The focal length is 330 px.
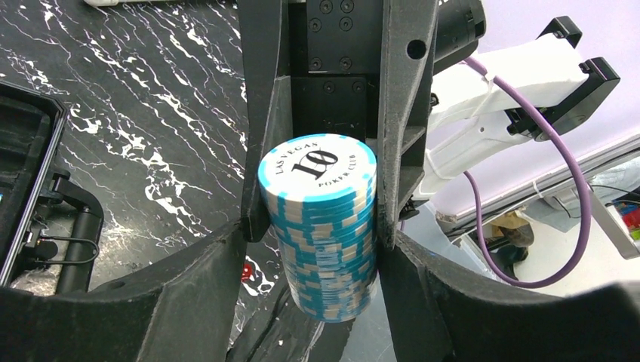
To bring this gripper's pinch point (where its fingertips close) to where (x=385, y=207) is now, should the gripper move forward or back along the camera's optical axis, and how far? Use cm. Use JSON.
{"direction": "back", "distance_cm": 4.0}

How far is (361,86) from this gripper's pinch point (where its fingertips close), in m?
0.073

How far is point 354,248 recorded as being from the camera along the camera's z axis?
0.111 meters

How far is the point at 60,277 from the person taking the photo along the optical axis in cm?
30.4

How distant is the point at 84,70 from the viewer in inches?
17.39

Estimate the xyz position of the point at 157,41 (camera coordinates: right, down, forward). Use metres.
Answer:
(-0.269, -0.245, 0.556)

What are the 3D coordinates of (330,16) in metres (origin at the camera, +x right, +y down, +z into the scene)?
(0.008, -0.080, 0.155)

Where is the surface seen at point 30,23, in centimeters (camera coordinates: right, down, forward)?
(-37.4, -21.3, 42.6)

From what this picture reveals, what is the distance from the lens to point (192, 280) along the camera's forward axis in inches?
3.15

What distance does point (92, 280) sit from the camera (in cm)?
33.3

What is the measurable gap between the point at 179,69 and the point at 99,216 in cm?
31.2

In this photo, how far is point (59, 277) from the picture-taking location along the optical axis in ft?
1.023

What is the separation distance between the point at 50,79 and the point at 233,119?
0.847 feet

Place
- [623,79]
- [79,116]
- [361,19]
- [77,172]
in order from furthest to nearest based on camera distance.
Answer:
[623,79] → [79,116] → [77,172] → [361,19]

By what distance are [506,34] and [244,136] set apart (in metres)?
0.552

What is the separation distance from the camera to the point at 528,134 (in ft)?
1.346

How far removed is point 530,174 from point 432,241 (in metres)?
0.272

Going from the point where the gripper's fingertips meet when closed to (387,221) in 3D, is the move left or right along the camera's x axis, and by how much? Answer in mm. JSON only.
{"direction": "right", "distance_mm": 27}

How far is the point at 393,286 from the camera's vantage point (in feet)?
0.357

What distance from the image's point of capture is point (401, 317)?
0.099 meters

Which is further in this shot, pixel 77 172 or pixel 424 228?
pixel 424 228

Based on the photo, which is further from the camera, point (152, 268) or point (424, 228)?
point (424, 228)

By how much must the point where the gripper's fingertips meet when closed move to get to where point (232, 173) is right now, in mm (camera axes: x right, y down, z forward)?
(-127, -34, 372)

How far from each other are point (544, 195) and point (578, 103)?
0.469 m

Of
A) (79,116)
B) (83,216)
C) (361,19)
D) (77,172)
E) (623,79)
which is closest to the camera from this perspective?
(361,19)

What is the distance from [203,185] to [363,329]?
343 millimetres

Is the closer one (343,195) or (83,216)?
(343,195)
